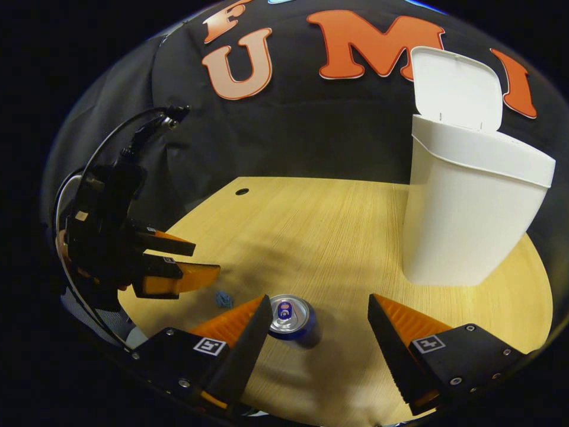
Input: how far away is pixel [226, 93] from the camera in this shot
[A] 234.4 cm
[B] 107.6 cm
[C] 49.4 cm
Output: [C] 49.4 cm
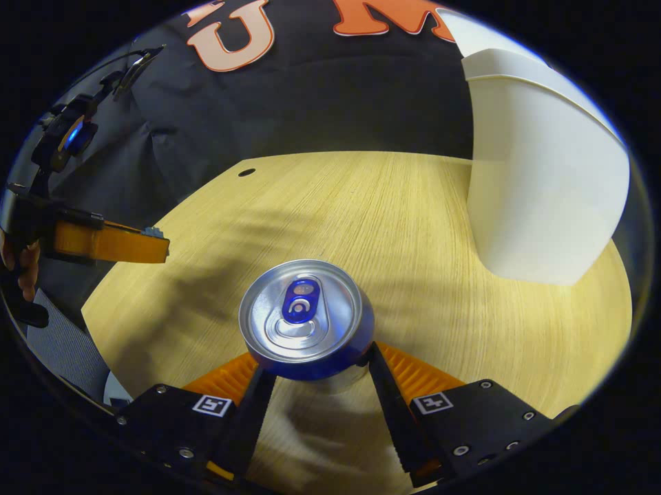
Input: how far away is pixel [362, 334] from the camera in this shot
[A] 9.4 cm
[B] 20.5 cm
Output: [A] 9.4 cm
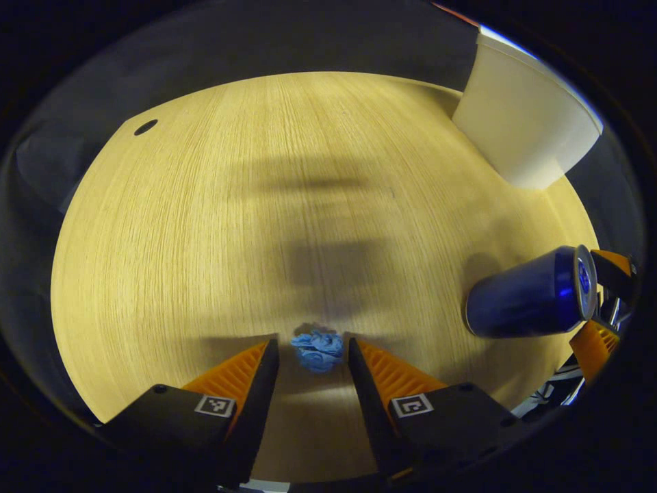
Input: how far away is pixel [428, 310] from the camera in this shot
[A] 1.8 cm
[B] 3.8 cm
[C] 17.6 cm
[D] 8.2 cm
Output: [C] 17.6 cm
